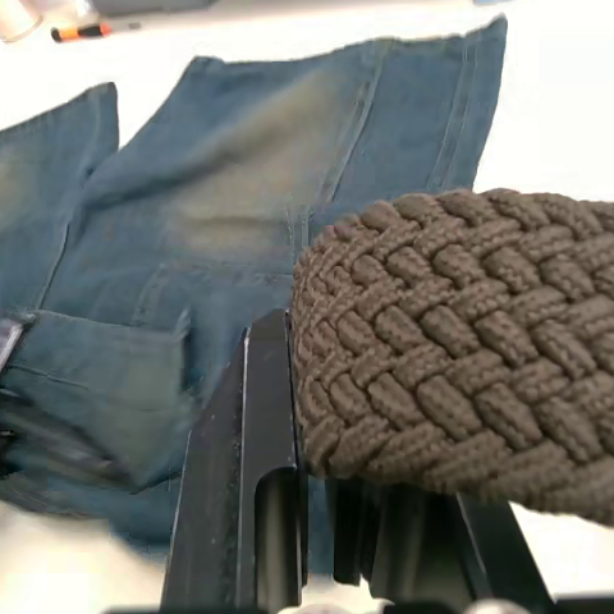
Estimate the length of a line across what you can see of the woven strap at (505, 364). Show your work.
True span ≈ 3.9 cm
Opposite edges: (484, 499), (532, 194)
Apparent span = √((532 − 484)² + (499 − 194)²) = 309 px
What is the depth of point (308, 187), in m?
0.348
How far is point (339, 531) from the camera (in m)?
0.072
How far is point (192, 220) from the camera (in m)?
0.365
